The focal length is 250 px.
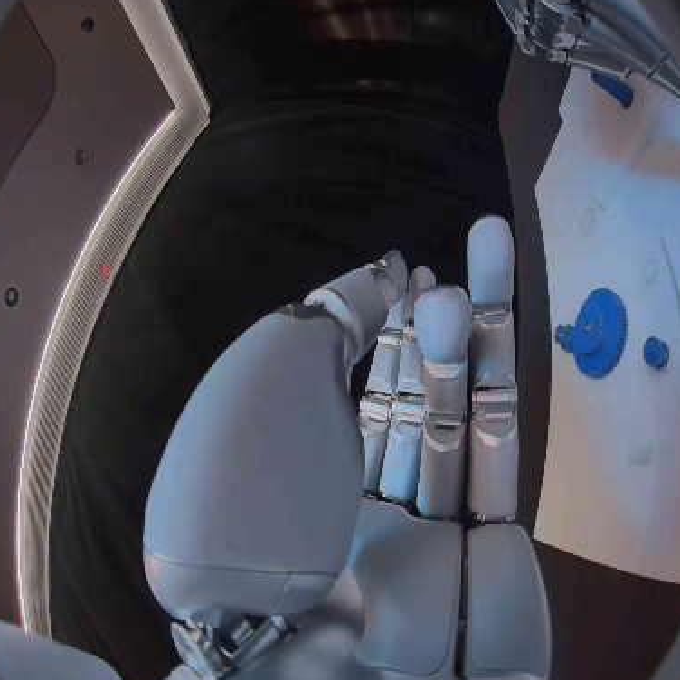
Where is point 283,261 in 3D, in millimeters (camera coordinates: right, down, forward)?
(-184, -206, 779)

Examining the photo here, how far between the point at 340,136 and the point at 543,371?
1001 mm

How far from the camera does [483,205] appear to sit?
27.97 inches

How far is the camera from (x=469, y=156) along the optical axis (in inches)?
30.51

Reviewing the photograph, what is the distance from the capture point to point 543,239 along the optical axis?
0.847 feet

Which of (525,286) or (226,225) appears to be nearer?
(525,286)

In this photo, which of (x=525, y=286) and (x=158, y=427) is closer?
(x=525, y=286)

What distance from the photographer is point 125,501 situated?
0.632 m

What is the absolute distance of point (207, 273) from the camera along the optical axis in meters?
0.836

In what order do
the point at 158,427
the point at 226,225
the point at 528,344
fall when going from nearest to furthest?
the point at 528,344 < the point at 158,427 < the point at 226,225

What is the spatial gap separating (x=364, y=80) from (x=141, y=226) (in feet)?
4.309

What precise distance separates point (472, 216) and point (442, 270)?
0.213 m

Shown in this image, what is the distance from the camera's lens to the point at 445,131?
2.717 ft

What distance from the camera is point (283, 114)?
3.422 feet

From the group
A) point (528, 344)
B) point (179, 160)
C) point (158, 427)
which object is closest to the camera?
point (528, 344)

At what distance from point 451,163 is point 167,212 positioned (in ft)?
4.310

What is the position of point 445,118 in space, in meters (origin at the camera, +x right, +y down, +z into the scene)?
(0.456, -0.762, 0.851)

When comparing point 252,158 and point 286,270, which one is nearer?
point 286,270

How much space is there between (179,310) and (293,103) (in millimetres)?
991

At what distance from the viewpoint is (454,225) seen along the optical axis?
708mm

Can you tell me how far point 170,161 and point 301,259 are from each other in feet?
3.792

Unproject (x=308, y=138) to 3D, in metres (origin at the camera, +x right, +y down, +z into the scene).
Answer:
(-0.132, -0.704, 0.942)

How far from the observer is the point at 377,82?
37.11 inches
